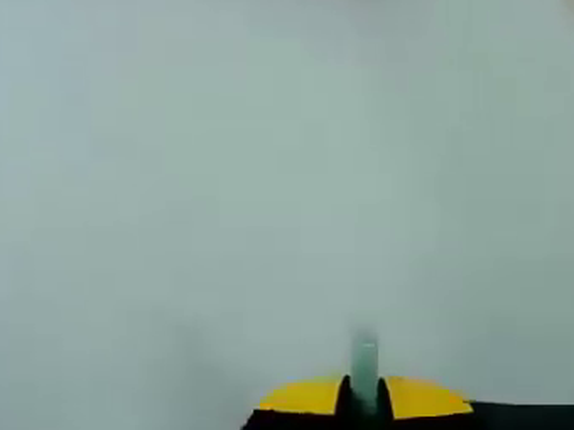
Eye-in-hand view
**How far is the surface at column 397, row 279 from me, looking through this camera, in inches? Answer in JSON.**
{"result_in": 28}

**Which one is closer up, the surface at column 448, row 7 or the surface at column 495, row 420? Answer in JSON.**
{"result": "surface at column 495, row 420"}

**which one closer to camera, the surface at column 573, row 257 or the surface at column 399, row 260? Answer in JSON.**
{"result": "surface at column 573, row 257"}

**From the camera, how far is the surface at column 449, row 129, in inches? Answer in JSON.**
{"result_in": 26}

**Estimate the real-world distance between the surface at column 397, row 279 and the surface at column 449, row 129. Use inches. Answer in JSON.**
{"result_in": 13}

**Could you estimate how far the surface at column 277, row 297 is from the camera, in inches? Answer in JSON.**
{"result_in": 25}

